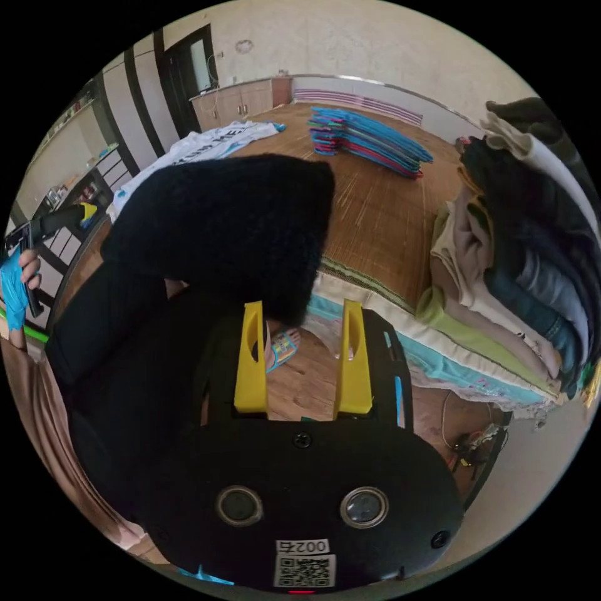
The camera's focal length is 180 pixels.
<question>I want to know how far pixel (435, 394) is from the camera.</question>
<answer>0.631 m.</answer>
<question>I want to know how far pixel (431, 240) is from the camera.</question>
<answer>0.284 m.</answer>
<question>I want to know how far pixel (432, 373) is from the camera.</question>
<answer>0.241 m.</answer>
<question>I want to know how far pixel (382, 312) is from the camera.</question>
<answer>0.228 m.</answer>
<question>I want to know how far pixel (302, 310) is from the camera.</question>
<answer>0.199 m.</answer>
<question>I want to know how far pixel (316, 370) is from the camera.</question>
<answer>0.697 m.</answer>
